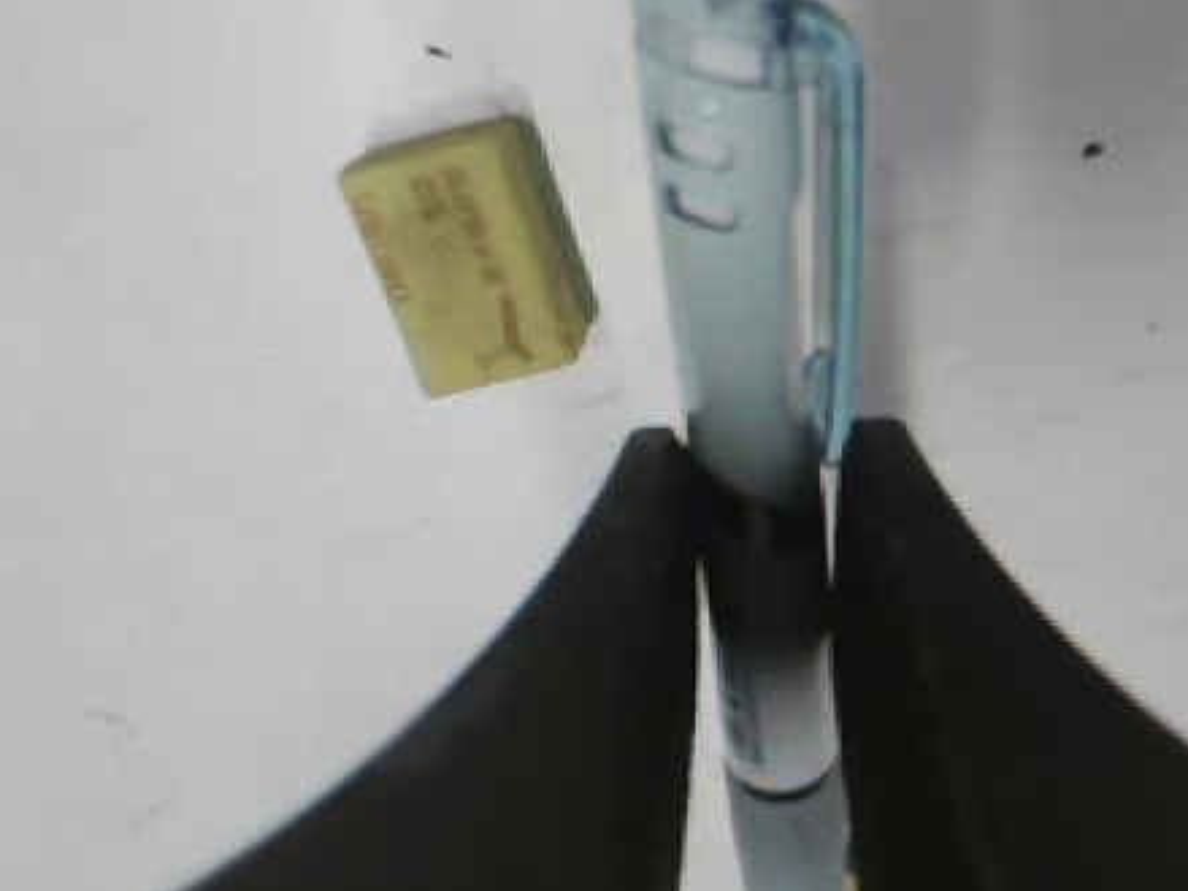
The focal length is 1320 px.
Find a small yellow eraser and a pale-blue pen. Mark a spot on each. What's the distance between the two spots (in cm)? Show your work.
Small yellow eraser: pixel (466, 255), depth: about 17.0 cm
Pale-blue pen: pixel (734, 196), depth: about 9.9 cm
Offset in the image plane: about 3.7 cm
Depth offset = 17.0 - 9.9 = 7.1 cm
Distance = sqrt(offset in the image plane^2 + depth offset^2) = sqrt(3.7^2 + 7.1^2) = 8.0 cm
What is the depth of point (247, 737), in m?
0.216
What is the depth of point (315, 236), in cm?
18.2
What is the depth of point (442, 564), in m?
0.203
